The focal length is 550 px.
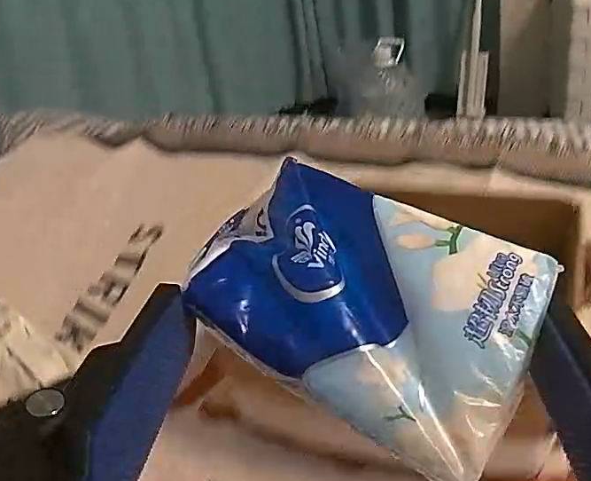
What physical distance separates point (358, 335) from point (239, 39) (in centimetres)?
194.4

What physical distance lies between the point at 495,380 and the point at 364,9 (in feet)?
7.580

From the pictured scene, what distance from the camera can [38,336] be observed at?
19.4 centimetres

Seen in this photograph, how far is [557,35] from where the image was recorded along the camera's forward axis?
1678 mm

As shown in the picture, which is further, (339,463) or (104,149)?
(104,149)

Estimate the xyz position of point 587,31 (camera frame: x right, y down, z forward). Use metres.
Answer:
(0.932, -0.648, 1.476)

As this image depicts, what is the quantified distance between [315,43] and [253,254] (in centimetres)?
235.0

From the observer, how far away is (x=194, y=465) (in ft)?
1.278

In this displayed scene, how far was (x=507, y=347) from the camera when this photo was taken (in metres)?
0.100

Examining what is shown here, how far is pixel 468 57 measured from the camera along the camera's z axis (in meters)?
2.019

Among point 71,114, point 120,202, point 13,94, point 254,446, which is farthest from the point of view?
point 13,94

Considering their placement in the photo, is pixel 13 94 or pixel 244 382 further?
pixel 13 94

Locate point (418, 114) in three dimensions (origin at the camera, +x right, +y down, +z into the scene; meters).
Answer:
(0.422, -0.431, 1.809)

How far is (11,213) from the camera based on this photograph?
601 mm

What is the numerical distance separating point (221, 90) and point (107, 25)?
1.969ft

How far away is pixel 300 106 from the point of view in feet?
7.873

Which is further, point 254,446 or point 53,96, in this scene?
point 53,96

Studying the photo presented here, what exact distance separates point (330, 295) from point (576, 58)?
1804mm

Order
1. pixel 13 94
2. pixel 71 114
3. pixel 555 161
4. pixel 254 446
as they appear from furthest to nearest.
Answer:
pixel 13 94 > pixel 71 114 > pixel 555 161 > pixel 254 446

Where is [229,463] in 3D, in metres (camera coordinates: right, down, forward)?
(-0.052, 0.168, 0.384)

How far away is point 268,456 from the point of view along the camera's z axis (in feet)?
1.258

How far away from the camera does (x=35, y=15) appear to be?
1066 millimetres

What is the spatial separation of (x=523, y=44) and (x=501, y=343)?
2.204m
